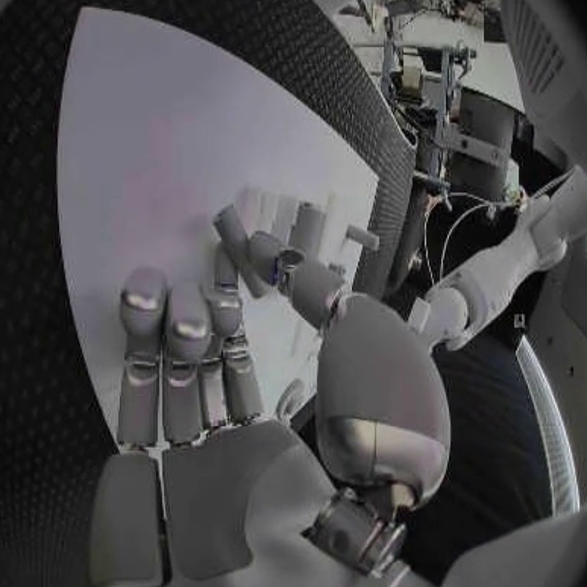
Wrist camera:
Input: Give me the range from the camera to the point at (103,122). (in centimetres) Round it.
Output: 5 centimetres
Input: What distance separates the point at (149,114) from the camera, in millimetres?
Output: 68 millimetres
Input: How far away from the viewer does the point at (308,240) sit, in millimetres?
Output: 156 millimetres
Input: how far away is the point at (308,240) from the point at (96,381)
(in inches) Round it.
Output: 7 inches
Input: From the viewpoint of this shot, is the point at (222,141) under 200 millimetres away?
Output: yes
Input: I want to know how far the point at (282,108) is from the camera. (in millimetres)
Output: 129 millimetres
